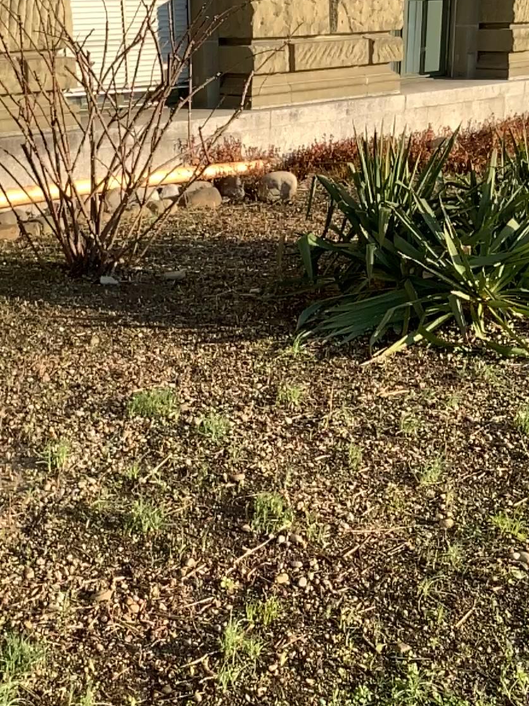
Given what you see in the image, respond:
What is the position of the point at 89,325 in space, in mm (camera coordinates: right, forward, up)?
(-806, 4613, 126)

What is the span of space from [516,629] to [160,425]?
154cm

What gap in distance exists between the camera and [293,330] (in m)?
4.56

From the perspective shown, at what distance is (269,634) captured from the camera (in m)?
2.43

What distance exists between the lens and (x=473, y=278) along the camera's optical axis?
462cm

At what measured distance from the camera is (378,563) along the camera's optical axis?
276cm

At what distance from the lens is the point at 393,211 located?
191 inches

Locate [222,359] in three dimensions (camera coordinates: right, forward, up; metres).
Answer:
(-0.18, 4.22, -0.03)

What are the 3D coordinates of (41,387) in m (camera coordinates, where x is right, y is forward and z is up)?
(-0.87, 3.89, -0.13)

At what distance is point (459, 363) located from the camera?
13.7 feet

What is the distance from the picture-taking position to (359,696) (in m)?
2.21

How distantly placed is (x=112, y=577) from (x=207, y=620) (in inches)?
12.7

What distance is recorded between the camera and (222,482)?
3.19 m

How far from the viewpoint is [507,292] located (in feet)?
15.4
